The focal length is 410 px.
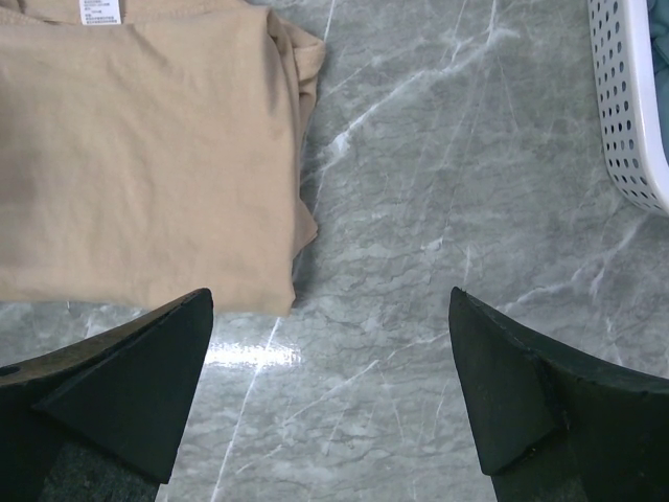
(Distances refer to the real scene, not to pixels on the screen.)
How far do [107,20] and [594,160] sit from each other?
1.249 feet

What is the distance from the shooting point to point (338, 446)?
327 millimetres

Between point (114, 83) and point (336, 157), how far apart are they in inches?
6.64

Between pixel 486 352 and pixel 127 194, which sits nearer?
pixel 486 352

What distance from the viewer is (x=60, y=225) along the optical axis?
328mm

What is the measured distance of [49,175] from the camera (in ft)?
1.055

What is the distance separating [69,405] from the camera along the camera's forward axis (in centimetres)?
7.4

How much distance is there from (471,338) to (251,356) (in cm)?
24.1

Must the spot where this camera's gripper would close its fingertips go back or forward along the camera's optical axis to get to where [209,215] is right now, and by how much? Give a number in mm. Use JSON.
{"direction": "forward", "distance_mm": 144}

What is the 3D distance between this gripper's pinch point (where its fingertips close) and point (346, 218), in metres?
0.171

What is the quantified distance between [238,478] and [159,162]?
0.260m

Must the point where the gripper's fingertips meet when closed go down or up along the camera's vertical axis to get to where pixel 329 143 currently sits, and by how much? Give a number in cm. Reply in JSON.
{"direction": "up", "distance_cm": 9.8}

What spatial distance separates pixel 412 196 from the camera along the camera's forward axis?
0.310 metres

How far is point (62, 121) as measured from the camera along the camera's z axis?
310mm

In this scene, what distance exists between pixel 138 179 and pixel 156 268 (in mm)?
69

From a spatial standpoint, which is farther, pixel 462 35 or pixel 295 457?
pixel 295 457

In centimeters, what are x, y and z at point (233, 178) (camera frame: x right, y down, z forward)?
(-7.7, -5.0, 29.2)

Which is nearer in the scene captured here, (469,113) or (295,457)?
(469,113)

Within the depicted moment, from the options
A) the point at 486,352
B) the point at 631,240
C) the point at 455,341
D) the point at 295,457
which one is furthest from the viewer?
the point at 295,457

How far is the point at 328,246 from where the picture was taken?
0.317 m

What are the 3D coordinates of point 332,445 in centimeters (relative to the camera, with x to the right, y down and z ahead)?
(-0.8, 15.7, 32.7)

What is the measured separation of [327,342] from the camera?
1.057 ft

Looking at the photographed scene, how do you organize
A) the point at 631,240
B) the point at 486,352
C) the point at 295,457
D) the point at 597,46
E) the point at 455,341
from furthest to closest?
the point at 295,457 → the point at 631,240 → the point at 597,46 → the point at 455,341 → the point at 486,352

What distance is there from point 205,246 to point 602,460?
0.270 meters

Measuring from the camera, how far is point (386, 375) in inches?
12.60

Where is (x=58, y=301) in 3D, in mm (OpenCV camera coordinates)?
(-237, 44, 340)

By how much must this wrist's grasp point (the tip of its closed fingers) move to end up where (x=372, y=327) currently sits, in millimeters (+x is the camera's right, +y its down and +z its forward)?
(29, 43, 169)
